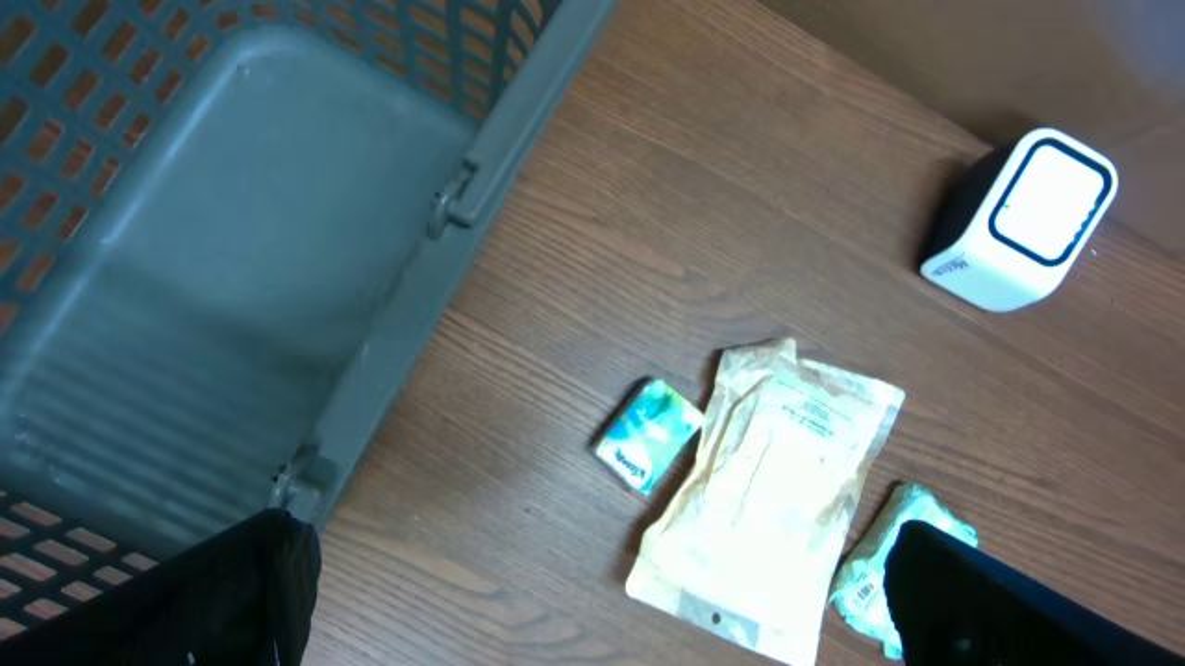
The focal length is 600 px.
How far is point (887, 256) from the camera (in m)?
0.519
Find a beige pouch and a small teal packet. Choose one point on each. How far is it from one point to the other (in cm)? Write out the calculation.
Beige pouch: pixel (743, 544), depth ≈ 43.6 cm
Small teal packet: pixel (656, 424), depth ≈ 44.0 cm
Difference across the image ≈ 10.8 cm
Depth difference = 44.0 − 43.6 = 0.4 cm
Straight-line distance = √(difference across the image² + depth difference²) = √(10.8² + 0.4²) = 10.8 cm
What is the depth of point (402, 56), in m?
0.407
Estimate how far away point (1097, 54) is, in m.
0.434
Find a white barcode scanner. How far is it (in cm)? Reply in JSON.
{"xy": [1026, 206], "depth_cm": 45.9}
